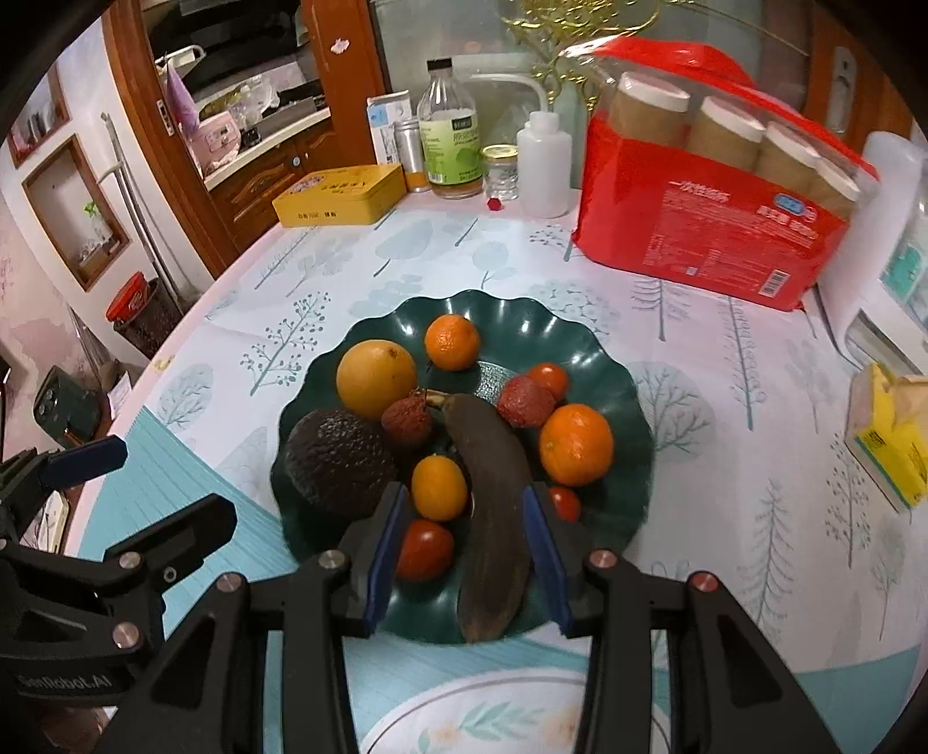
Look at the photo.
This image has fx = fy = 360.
Toward the yellow box at pixel column 359, row 195, the green fruit plate at pixel column 520, row 336 must move in the image in this vertical direction: up.
The answer for where the yellow box at pixel column 359, row 195 is vertically in the image relative to the small orange at pixel column 452, row 339 is up.
the yellow box at pixel column 359, row 195 is the destination; in depth from the camera, the small orange at pixel column 452, row 339 goes farther
The photo shows the yellow box at pixel column 359, row 195, relative to the green fruit plate at pixel column 520, row 336, on the left.
